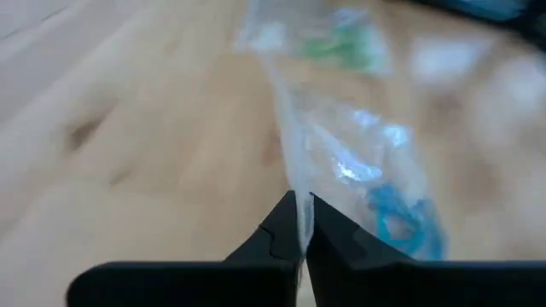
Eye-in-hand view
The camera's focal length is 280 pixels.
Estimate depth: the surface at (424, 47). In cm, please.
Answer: 36.0
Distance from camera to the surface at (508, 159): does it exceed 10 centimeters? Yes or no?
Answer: Yes
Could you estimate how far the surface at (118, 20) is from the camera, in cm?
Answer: 25.0
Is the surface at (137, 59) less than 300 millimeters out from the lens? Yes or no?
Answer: Yes
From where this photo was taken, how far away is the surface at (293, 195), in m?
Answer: 0.099
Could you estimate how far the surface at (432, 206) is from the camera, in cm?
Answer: 18.9
